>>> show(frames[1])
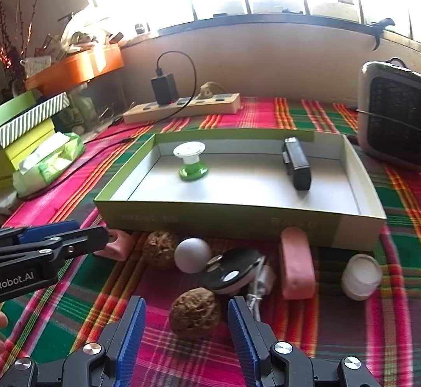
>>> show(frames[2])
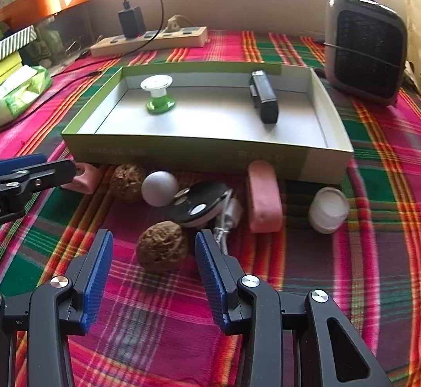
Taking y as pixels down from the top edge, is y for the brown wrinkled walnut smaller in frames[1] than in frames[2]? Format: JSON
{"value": "no"}
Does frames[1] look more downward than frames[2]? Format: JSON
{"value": "no"}
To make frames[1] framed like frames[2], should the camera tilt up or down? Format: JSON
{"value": "down"}
